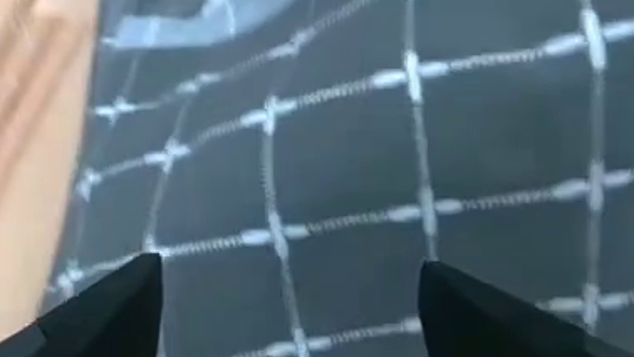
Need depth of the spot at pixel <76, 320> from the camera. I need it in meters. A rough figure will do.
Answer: 0.07 meters, roughly.
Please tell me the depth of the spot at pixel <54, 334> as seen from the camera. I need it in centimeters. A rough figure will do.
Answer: Its depth is about 7 centimeters.
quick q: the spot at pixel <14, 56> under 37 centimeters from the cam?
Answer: Yes.
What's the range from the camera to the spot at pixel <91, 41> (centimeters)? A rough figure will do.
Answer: Somewhere near 24 centimeters.
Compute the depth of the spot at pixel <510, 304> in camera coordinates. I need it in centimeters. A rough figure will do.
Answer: Looks like 9 centimeters.
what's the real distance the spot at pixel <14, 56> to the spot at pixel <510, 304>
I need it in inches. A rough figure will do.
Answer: 9 inches or so.
